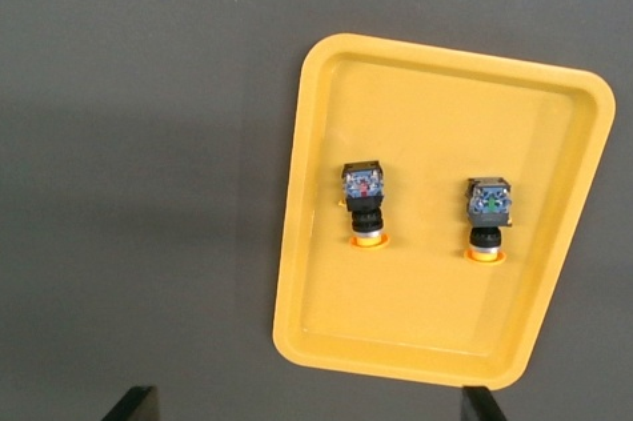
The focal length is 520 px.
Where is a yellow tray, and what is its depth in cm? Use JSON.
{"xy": [412, 311], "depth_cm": 54.1}
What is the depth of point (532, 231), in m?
0.499
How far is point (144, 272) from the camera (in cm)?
53.8
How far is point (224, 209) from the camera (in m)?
0.507
